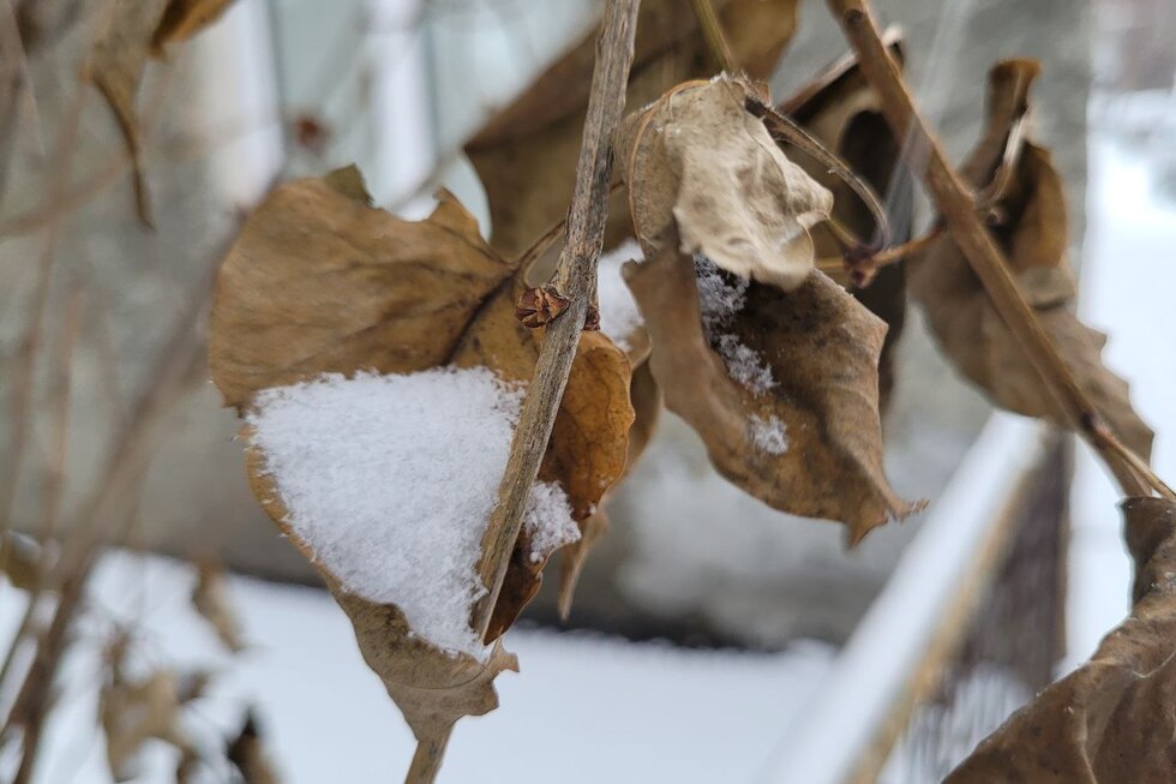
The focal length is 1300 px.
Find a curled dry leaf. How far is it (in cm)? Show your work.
Location: (401, 323)
Opposite edges: (315, 179), (511, 664)
Span in the image = sqrt((511 - 315)^2 + (664 - 179)^2) = 523 px
Real span: about 5.6 cm
Depth = focal length * real span / span in the image = 1300 * 5.6 / 523 = 13.9 cm
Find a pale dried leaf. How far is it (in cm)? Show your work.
Location: (1036, 280)
Opposite edges: (993, 71), (1054, 420)
Span in the image = sqrt((1054 - 993)^2 + (420 - 71)^2) = 354 px
Real span: about 5.8 cm
Depth = focal length * real span / span in the image = 1300 * 5.8 / 354 = 21.3 cm
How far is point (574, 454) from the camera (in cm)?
13.4
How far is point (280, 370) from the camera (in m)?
0.14
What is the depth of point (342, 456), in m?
0.14
